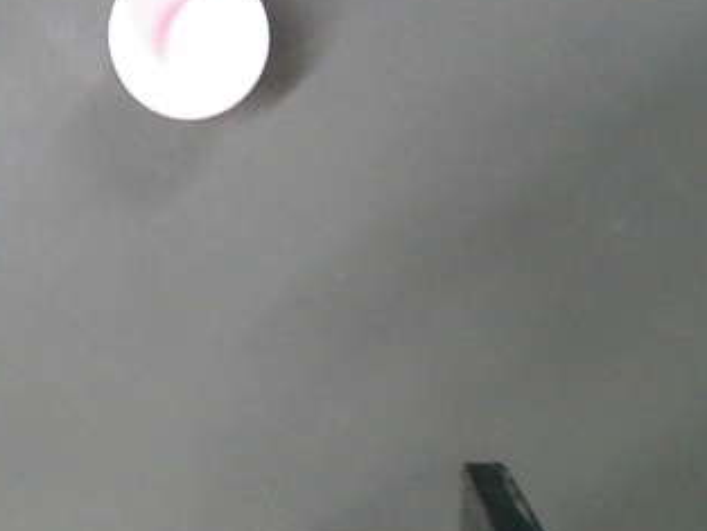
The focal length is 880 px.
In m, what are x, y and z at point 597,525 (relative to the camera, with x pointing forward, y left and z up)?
(0.575, -0.150, -0.160)

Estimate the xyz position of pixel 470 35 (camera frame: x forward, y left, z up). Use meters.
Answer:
(0.494, -0.065, 0.131)

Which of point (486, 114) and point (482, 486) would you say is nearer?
point (482, 486)

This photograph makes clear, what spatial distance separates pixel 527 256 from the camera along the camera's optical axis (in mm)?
528

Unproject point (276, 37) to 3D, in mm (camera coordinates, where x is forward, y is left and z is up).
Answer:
(484, 44, 129)

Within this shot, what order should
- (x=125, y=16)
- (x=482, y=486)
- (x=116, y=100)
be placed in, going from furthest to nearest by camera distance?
1. (x=116, y=100)
2. (x=125, y=16)
3. (x=482, y=486)

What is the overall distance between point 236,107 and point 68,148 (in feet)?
0.326

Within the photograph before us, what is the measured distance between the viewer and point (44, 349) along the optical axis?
51.4 cm

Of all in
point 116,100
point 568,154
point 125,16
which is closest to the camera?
point 125,16

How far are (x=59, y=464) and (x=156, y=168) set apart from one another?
0.194 m

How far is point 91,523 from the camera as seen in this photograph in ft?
1.783

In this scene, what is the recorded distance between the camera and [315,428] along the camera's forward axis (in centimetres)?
54.2

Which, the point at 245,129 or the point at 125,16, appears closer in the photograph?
the point at 125,16

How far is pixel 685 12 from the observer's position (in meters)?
0.502

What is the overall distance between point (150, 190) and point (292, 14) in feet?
0.426

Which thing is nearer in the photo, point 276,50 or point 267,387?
point 276,50

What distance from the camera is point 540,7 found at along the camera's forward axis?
49.4 cm

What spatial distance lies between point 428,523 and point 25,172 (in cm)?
32.5

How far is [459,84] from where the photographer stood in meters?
0.500

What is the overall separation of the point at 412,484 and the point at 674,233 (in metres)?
0.217

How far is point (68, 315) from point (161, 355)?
0.060 metres

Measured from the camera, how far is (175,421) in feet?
1.748

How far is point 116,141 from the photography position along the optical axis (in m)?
0.489
